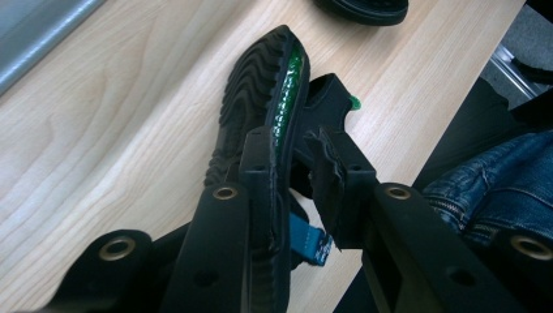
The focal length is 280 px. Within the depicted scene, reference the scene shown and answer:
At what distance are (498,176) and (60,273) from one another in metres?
0.407

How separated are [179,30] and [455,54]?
0.269 meters

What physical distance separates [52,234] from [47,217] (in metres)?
0.012

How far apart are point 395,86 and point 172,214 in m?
0.226

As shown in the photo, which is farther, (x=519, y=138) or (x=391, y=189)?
(x=519, y=138)

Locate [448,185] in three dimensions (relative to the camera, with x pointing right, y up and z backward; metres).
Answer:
(0.191, -0.032, -0.313)

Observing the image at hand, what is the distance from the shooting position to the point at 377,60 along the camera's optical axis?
26.6 centimetres

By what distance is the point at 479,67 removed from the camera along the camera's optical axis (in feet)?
0.959

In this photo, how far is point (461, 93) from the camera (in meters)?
0.283

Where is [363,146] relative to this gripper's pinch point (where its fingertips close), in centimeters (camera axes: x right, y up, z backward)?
(6.7, 1.1, -13.9)

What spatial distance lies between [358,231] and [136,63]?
0.683ft

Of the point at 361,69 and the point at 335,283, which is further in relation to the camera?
the point at 361,69

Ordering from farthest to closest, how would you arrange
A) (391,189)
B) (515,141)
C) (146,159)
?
(515,141) → (146,159) → (391,189)

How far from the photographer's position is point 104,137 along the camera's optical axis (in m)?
0.206

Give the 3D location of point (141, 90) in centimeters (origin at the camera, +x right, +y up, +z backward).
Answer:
(-10.3, 5.1, -21.5)

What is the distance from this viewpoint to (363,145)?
9.89 inches

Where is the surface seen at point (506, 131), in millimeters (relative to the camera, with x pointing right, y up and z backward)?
(300, 34, -366)

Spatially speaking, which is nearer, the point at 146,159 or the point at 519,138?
the point at 146,159

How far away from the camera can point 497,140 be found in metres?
0.358

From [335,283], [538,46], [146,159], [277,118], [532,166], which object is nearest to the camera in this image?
[277,118]

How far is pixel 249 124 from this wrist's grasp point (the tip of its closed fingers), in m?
0.073

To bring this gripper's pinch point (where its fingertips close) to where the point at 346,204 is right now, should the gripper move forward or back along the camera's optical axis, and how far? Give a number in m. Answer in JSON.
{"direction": "back", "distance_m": 0.025}

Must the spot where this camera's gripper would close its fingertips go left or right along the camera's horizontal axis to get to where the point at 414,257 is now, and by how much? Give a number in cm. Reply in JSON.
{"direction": "right", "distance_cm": 1.7}

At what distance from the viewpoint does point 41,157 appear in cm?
19.5

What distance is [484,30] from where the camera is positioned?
0.300 metres

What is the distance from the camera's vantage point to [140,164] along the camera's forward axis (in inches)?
8.22

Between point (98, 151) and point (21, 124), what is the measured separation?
0.173ft
